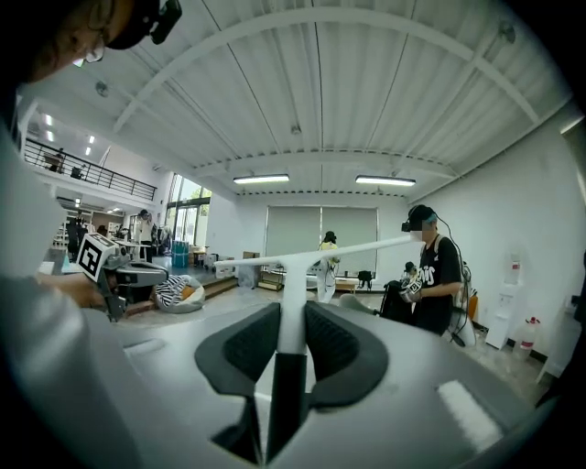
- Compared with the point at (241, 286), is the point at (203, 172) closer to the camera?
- Yes
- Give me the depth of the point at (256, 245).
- Roughly 4.65 meters.
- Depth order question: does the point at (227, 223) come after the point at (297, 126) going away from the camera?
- Yes
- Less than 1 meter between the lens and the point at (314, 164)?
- No
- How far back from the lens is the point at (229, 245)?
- Depth: 4.80 meters.
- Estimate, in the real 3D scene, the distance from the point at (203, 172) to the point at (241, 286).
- ~3.30 meters
